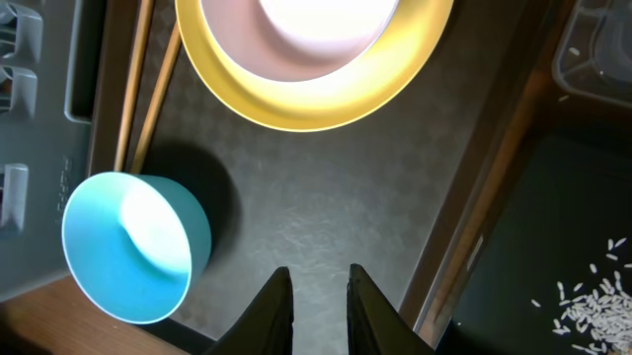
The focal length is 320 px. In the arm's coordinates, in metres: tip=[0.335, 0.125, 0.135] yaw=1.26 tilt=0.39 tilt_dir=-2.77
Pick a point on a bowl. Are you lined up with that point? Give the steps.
Bowl: at (290, 39)
Where the gripper would land: (363, 199)
Offset right in the image ≈ -0.053 m
Offset up in the image ≈ 0.111 m
Image right, in the arm's axes = (cos(yaw), sin(yaw)) = (cos(1.26), sin(1.26)) = (0.306, 0.952)
Image up, in the arm's axes = (-sin(yaw), cos(yaw)) = (-0.952, 0.306)
Move = offset right · image right + offset up · image up = -0.053 · (0.306, 0.952) + 0.111 · (-0.952, 0.306) = (-0.122, -0.016) m
Goal = tip + move = (0.335, 0.125) + (-0.122, -0.016) = (0.213, 0.109) m
Length of the move = √((-0.122)² + (-0.016)²) = 0.123 m
Lined up (within 0.02 m)? 0.123 ≥ 0.02, so no
